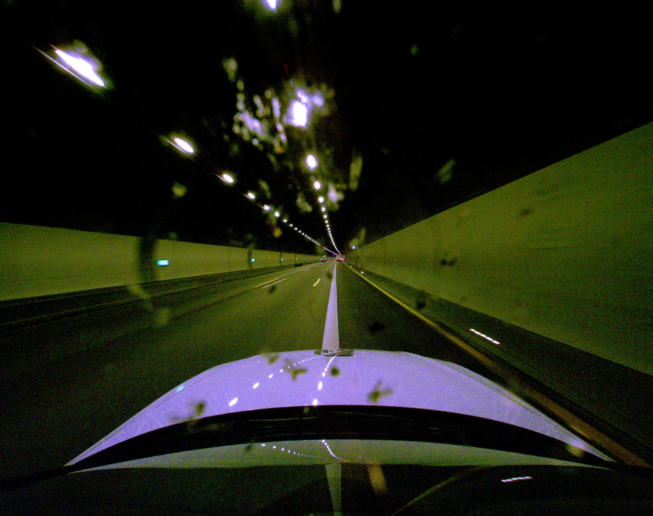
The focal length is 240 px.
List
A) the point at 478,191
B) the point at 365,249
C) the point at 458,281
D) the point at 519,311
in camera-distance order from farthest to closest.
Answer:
the point at 365,249
the point at 458,281
the point at 478,191
the point at 519,311

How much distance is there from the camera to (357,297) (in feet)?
30.8

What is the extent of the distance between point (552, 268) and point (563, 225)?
761 millimetres

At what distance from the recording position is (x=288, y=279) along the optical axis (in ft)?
59.7

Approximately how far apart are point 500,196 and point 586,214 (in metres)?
1.95

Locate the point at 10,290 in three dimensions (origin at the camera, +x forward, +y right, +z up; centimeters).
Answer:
(958, -1256, -130)

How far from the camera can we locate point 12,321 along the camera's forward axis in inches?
218

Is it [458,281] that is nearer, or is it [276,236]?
[458,281]

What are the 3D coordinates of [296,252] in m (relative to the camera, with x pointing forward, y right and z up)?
(74.89, -10.65, 1.21)

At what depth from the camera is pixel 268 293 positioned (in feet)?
35.0

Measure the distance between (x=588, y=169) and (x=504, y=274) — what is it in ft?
8.43

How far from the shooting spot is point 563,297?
4.09 meters

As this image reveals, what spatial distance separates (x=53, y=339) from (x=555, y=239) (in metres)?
9.50

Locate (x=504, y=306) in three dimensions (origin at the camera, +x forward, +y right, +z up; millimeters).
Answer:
(5373, 3815, -1080)

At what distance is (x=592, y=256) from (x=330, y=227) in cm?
4228

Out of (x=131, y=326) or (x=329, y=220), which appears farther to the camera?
(x=329, y=220)

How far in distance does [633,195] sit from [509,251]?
2.40 meters

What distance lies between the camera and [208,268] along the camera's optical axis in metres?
24.6

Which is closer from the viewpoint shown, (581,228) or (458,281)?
(581,228)

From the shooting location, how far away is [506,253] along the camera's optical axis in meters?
5.59

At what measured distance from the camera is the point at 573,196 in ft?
13.0

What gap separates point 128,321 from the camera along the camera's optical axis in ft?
19.5

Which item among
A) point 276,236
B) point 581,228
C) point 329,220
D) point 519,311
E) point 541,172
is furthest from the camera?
point 276,236
